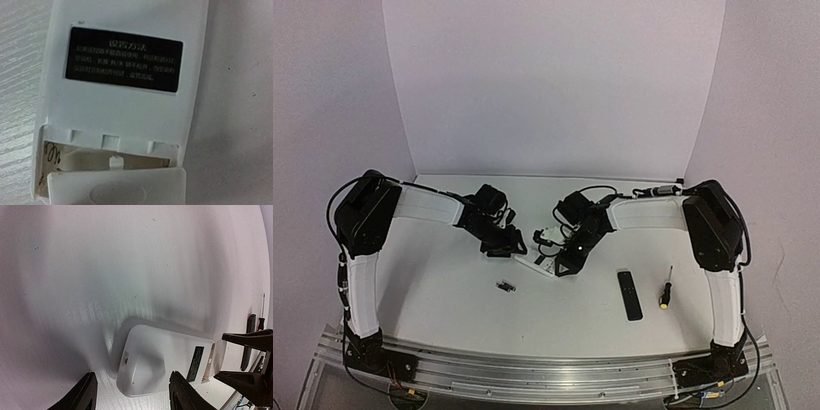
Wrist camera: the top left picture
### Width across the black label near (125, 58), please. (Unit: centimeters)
1.7 centimeters

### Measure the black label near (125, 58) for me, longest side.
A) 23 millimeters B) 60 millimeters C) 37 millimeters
C

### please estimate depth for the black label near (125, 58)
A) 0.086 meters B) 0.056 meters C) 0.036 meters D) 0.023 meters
A

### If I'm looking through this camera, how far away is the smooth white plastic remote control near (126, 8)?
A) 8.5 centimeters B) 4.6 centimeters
A

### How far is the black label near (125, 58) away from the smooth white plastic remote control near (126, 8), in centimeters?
1.7 centimeters

